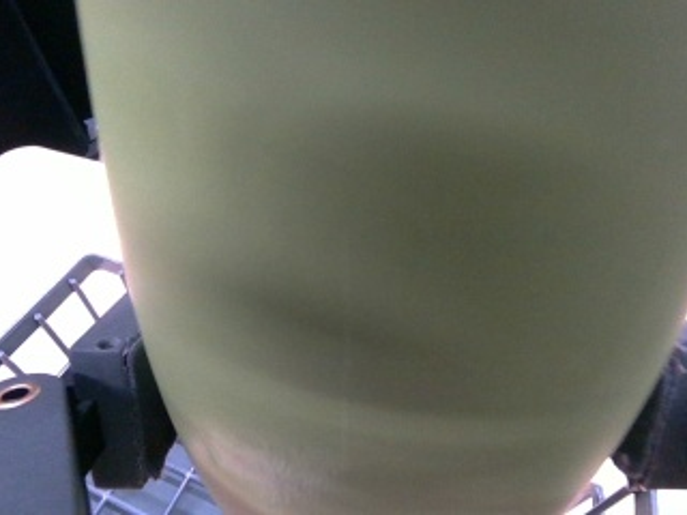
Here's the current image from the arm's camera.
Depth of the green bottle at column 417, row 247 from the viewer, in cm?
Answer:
4.4 cm or so.
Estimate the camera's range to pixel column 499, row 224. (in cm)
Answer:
It's about 4.3 cm away.
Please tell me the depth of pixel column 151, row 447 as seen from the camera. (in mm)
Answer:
Depth: 74 mm.
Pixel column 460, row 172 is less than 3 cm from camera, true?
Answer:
Nope
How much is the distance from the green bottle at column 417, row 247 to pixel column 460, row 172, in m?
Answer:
I get 0.008 m.
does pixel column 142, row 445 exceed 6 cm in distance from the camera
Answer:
Yep
